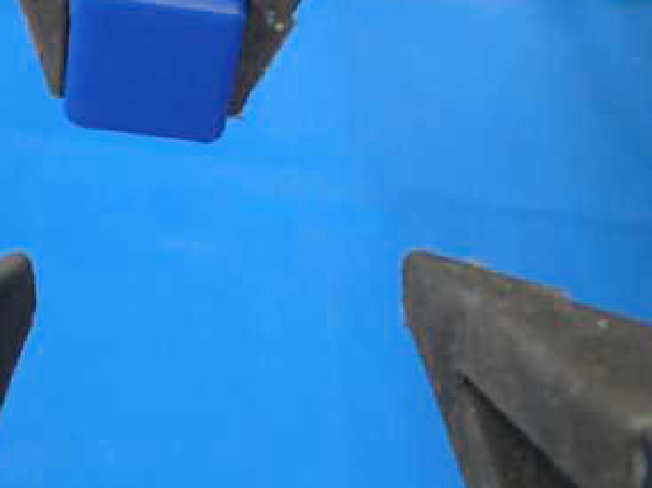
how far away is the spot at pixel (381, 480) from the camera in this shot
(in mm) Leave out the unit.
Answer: 466
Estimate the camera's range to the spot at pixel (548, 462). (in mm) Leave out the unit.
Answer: 127
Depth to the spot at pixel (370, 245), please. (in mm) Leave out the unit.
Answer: 564
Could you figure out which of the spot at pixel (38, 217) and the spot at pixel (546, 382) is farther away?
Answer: spot at pixel (38, 217)
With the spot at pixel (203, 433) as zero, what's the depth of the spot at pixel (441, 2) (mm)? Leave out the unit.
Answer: 274
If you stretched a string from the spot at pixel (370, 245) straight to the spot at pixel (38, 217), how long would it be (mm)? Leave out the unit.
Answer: 159
